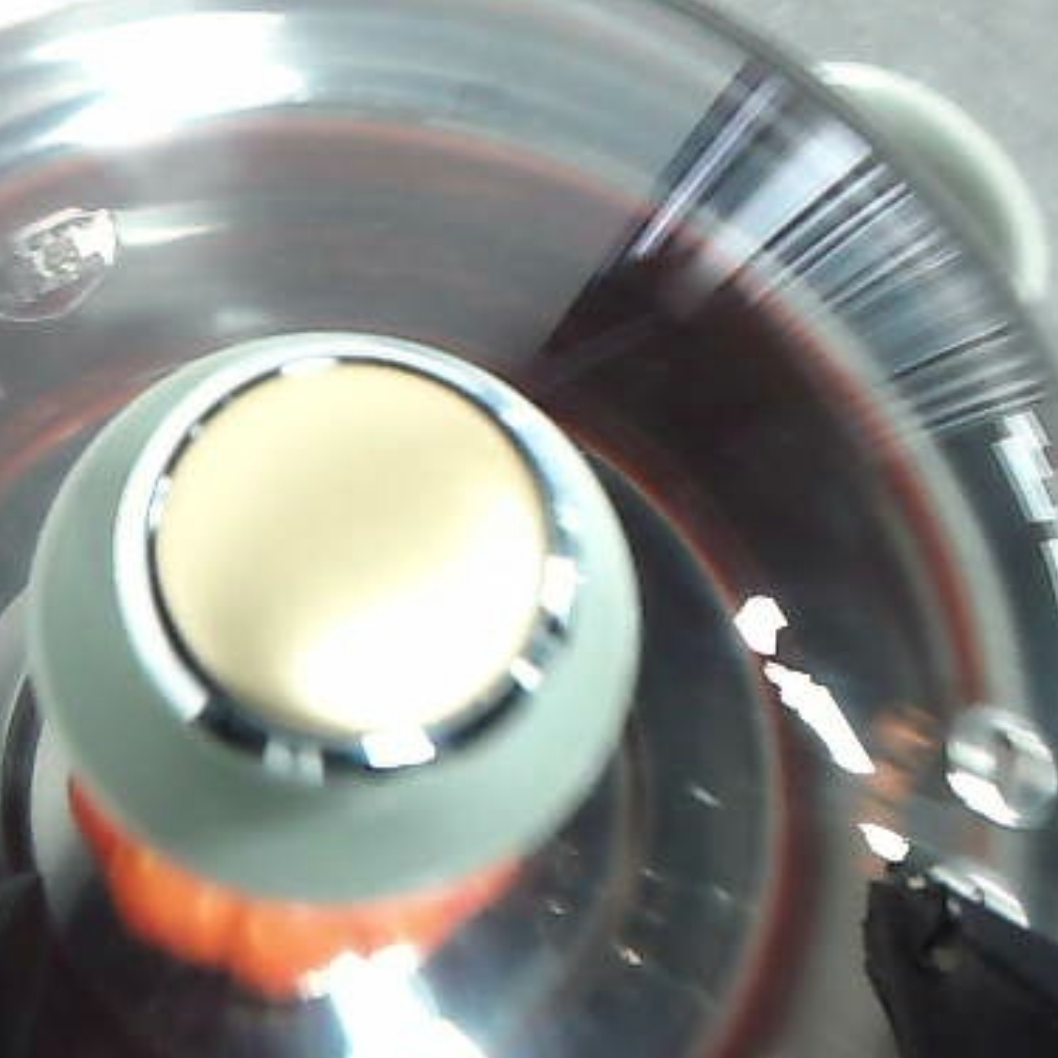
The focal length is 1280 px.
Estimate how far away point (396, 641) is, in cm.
13.2
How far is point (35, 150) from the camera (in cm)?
20.7
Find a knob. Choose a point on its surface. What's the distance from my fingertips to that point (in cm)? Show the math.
Where the fingertips would meet: pixel (463, 912), depth ≈ 13.3 cm
Knob: pixel (337, 610), depth ≈ 13.2 cm
Ahead = object depth − fingertip depth = 13.2 − 13.3 = -0.1 cm
Right of the fingertips ≈ -1.3 cm
Down from the fingertips ≈ -3.1 cm
Straight-line distance = √(ahead² + right² + down²) = √((-0.1)² + (-1.3)² + (-3.1)²) = 3.4 cm
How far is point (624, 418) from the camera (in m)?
0.25
